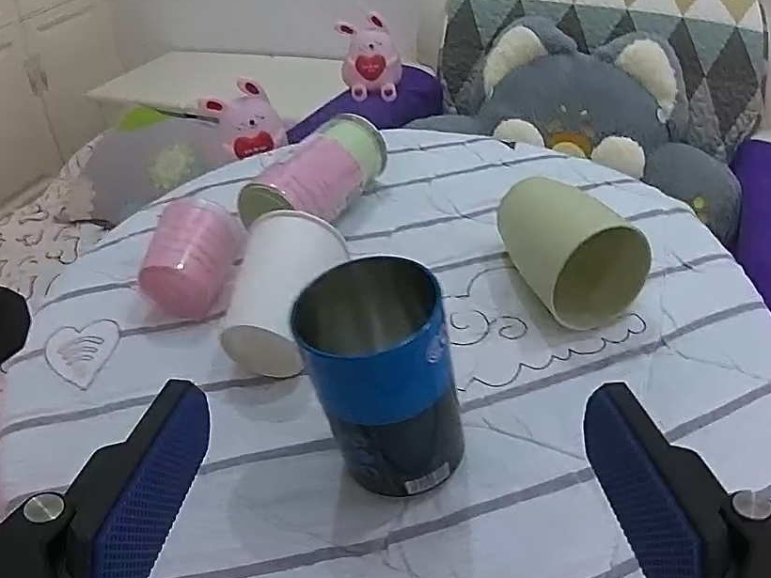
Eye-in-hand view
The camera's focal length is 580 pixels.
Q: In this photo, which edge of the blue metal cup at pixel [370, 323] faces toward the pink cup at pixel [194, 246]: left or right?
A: left
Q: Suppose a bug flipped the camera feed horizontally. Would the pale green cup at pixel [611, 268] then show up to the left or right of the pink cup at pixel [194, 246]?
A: left
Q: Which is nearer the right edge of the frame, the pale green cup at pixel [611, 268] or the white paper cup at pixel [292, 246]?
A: the pale green cup
